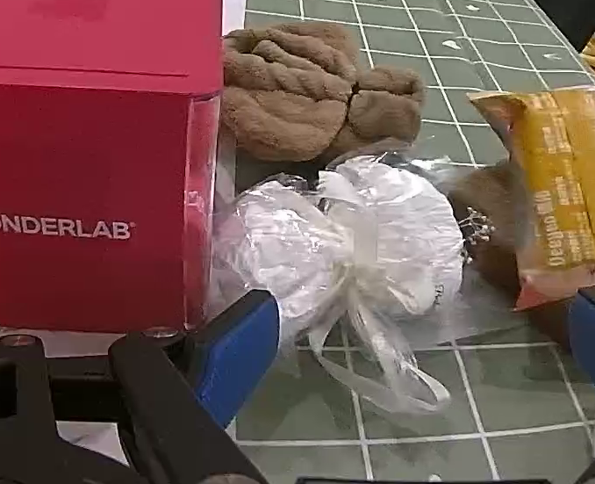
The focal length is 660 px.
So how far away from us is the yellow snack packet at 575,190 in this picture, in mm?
The yellow snack packet at 575,190 sits about 274 millimeters away.
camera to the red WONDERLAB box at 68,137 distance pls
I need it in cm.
The camera is 20.1 centimeters from the red WONDERLAB box at 68,137.
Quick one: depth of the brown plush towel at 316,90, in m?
The camera is 0.339 meters from the brown plush towel at 316,90.
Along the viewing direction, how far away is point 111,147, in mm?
Somewhere near 206 millimeters.
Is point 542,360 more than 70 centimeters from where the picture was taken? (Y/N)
N
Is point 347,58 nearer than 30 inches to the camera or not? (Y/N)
Y
